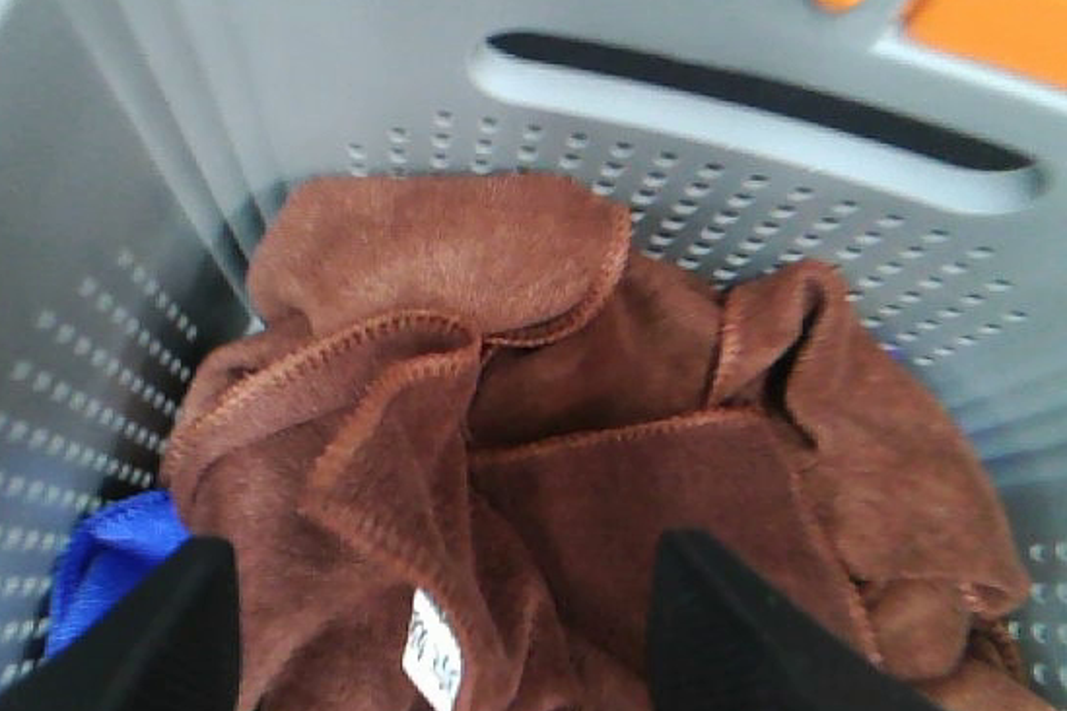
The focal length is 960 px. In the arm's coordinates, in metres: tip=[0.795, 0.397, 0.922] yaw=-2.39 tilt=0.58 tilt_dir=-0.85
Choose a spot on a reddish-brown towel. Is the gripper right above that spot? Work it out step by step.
Reddish-brown towel: at (601, 494)
Where the gripper would land: (428, 591)
Error right in the picture ~ 0.046 m
Error up in the picture ~ 0.023 m
Picture right, in the arm's axes = (cos(yaw), sin(yaw)) = (cos(-2.39), sin(-2.39)) = (-0.731, -0.683)
Picture up, in the arm's axes = (-sin(yaw), cos(yaw)) = (0.683, -0.731)
Move = error right * picture right + error up * picture up = 0.046 * (-0.731, -0.683) + 0.023 * (0.683, -0.731) = (-0.018, -0.048) m
New position = tip + move = (0.795, 0.397) + (-0.018, -0.048) = (0.777, 0.349) m
Distance to move = sqrt((-0.018)**2 + (-0.048)**2) = 0.051 m
Lined up (within 0.02 m)? 0.051 >= 0.02, so no
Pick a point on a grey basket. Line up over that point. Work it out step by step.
Grey basket: at (133, 101)
Where the gripper would land: (428, 591)
Error right in the picture ~ -0.057 m
Error up in the picture ~ 0.089 m
Picture right, in the arm's axes = (cos(yaw), sin(yaw)) = (cos(-2.39), sin(-2.39)) = (-0.731, -0.683)
Picture up, in the arm's axes = (-sin(yaw), cos(yaw)) = (0.683, -0.731)
Move = error right * picture right + error up * picture up = -0.057 * (-0.731, -0.683) + 0.089 * (0.683, -0.731) = (0.102, -0.026) m
New position = tip + move = (0.795, 0.397) + (0.102, -0.026) = (0.897, 0.371) m
Distance to move = sqrt(0.102**2 + (-0.026)**2) = 0.105 m
Lined up before the move (within 0.02 m)? 0.105 >= 0.02, so no
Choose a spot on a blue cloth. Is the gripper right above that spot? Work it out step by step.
Blue cloth: at (105, 562)
Where the gripper would land: (428, 591)
Error right in the picture ~ -0.074 m
Error up in the picture ~ 0.004 m
Picture right, in the arm's axes = (cos(yaw), sin(yaw)) = (cos(-2.39), sin(-2.39)) = (-0.731, -0.683)
Picture up, in the arm's axes = (-sin(yaw), cos(yaw)) = (0.683, -0.731)
Move = error right * picture right + error up * picture up = -0.074 * (-0.731, -0.683) + 0.004 * (0.683, -0.731) = (0.057, 0.048) m
New position = tip + move = (0.795, 0.397) + (0.057, 0.048) = (0.852, 0.445) m
Distance to move = sqrt(0.057**2 + 0.048**2) = 0.075 m
Lined up (within 0.02 m)? 0.075 >= 0.02, so no
